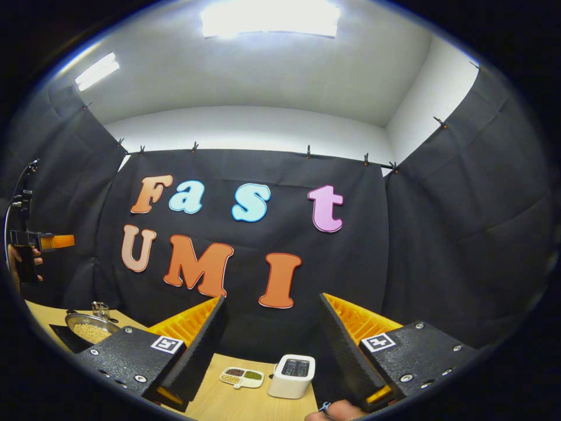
(1) Need depth of the point at (248, 112) from the camera.
[A] 2.158 metres
[B] 1.337 metres
Solution: [A]
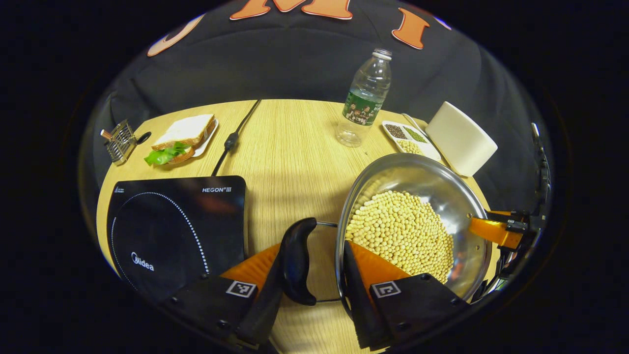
(2) Need depth of the point at (365, 195) from the camera.
[A] 0.091 metres
[B] 0.174 metres
[C] 0.047 metres
Solution: [B]
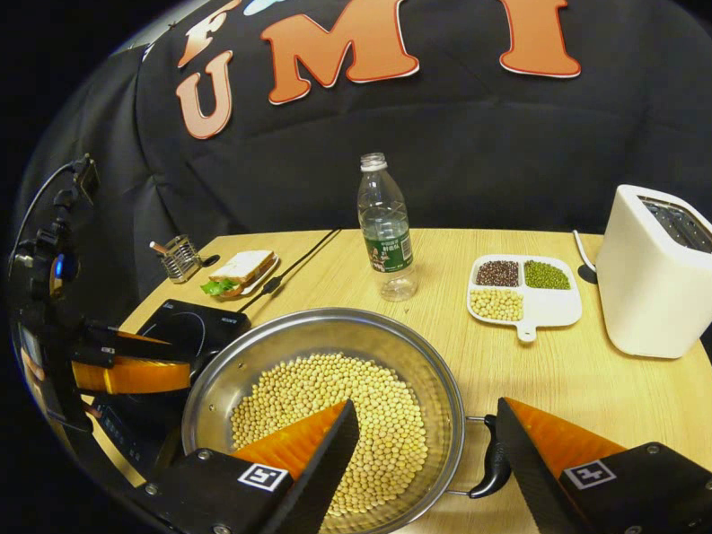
(3) Need depth of the point at (406, 241) from the camera.
[A] 0.687 metres
[B] 0.090 metres
[C] 0.177 metres
[D] 0.349 metres
Solution: [D]
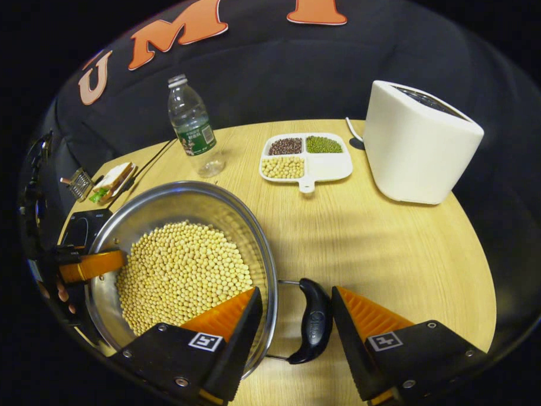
(4) Need depth of the point at (317, 340) from the camera.
[A] 0.094 metres
[B] 0.205 metres
[C] 0.044 metres
[D] 0.444 metres
Solution: [A]
